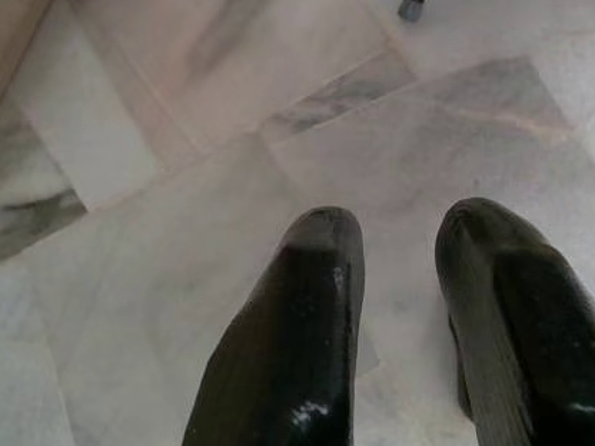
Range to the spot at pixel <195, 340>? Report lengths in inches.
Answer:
28.7 inches
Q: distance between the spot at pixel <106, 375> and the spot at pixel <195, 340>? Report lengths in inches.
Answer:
4.7 inches
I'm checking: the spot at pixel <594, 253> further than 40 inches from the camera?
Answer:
No
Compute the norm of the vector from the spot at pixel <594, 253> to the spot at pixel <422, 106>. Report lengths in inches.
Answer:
10.2 inches
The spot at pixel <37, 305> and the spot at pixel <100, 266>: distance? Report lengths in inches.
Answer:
3.7 inches
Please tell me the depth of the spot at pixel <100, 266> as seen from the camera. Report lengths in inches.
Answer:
29.9 inches
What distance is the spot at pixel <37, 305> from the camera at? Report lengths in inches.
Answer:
30.5 inches
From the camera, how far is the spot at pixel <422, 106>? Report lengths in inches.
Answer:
26.7 inches
